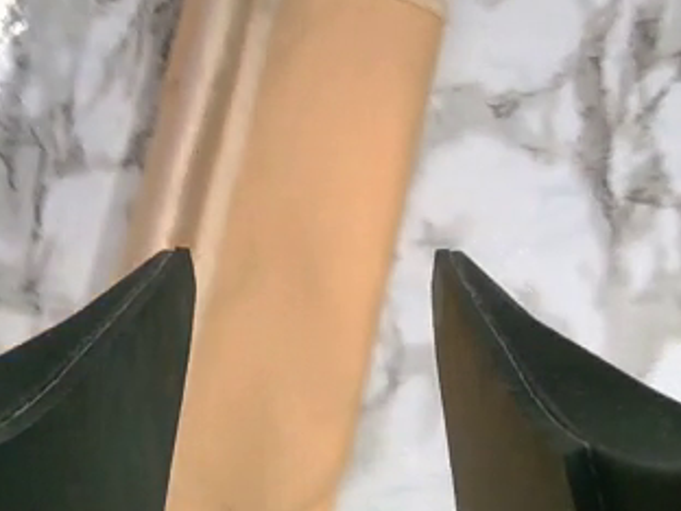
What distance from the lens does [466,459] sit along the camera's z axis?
0.113 metres

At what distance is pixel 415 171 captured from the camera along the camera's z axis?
1.010 ft

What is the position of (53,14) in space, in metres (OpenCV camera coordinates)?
(-0.090, -0.075, 0.260)

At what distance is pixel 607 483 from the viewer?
0.175ft

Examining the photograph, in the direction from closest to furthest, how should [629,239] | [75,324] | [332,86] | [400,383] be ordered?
[75,324] < [332,86] < [400,383] < [629,239]

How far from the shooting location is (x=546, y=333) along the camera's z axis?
106 millimetres

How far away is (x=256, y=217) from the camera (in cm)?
26.5

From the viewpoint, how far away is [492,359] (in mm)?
96

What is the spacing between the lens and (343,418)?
0.279 metres

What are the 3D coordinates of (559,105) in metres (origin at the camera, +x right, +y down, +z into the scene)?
(0.087, -0.059, 0.334)

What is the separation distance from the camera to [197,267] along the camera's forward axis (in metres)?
0.254

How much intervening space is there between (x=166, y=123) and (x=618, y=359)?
199 mm

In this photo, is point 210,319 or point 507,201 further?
point 507,201

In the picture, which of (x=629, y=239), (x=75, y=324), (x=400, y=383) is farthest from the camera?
(x=629, y=239)

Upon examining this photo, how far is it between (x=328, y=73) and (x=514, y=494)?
21.1cm

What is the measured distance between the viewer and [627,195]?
34.6cm

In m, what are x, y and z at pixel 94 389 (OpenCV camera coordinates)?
(-0.027, 0.014, 0.095)

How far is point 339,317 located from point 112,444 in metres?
0.179

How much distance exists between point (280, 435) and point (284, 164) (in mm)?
83

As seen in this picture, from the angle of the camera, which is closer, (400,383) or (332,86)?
(332,86)

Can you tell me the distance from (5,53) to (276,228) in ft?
0.323

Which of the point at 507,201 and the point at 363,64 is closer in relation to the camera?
the point at 363,64

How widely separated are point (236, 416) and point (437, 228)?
0.102 meters
